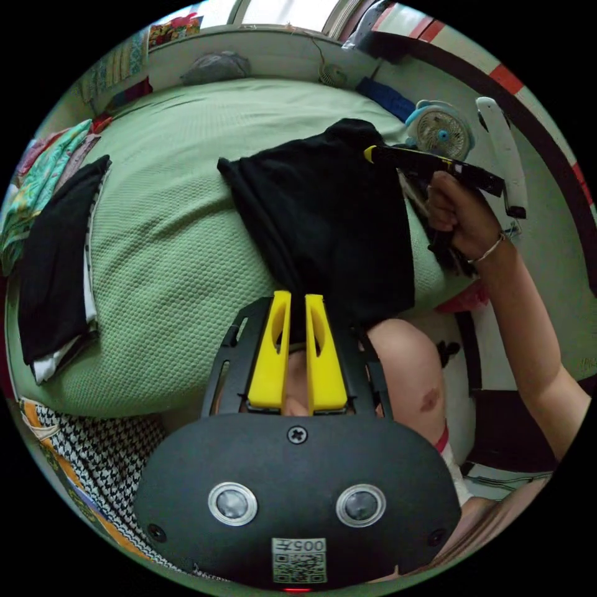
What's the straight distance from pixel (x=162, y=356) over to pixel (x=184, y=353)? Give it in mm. That's roughly 36 mm.
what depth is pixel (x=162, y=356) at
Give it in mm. Estimated at 190 mm.
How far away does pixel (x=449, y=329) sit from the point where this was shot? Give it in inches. That's 39 in.
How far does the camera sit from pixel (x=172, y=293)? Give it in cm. Around 20 cm.
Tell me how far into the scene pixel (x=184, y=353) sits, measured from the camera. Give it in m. Around 0.20 m.
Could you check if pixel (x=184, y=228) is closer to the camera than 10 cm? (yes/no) no
